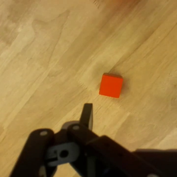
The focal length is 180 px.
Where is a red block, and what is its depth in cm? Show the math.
Position in the image: (110, 86)
Edge pixels: (108, 96), (113, 74)
Size in the image = sqrt((113 - 108)^2 + (96 - 74)^2) = 23 px
Physical size ≈ 3.6 cm
Depth = focal length * physical size / size in the image = 180 * 3.6 / 23 = 28.2 cm
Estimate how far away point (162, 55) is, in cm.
29.7
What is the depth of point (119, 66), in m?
0.30
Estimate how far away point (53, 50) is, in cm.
30.1
